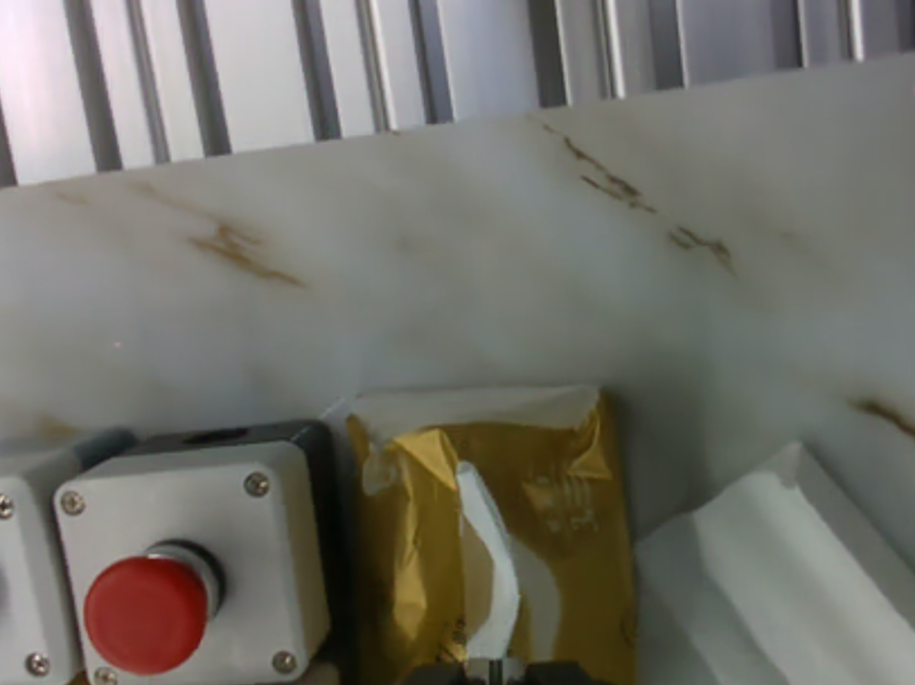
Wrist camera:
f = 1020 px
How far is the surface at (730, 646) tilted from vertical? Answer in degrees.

85

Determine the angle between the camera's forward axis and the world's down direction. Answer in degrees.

10

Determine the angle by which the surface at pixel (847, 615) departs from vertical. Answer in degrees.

63

